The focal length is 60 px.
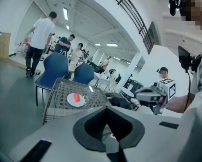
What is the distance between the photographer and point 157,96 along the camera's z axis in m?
0.167

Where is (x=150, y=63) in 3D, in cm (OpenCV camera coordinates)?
(266.9, -90.1, 248.7)

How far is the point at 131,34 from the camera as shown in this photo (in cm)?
156.1

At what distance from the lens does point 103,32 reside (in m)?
2.674

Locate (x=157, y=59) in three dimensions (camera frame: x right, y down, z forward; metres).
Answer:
(2.954, -1.088, 2.246)

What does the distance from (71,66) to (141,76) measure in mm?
3273

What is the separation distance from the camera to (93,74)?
1.270 m

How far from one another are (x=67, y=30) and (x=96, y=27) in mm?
3447

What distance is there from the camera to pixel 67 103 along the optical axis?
0.408 m

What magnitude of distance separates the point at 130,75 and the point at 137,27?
2.138m

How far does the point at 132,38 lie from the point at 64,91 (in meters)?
2.486

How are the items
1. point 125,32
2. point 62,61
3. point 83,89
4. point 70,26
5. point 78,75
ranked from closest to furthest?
point 83,89, point 62,61, point 78,75, point 125,32, point 70,26

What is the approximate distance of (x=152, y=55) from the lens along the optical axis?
2.446 metres

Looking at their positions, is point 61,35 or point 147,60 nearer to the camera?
point 147,60

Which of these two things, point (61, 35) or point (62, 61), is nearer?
point (62, 61)

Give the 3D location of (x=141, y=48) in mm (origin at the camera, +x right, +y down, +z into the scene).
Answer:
(1789, -1434, 2102)

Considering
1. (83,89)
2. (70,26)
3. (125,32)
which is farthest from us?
(70,26)

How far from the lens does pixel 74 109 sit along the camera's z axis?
1.299 ft

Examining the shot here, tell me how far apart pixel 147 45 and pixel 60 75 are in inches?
162.09

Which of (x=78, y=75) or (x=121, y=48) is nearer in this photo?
(x=78, y=75)

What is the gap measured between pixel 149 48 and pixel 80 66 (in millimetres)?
3963

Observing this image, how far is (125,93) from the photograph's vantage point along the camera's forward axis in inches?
55.08

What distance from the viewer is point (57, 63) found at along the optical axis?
854 mm
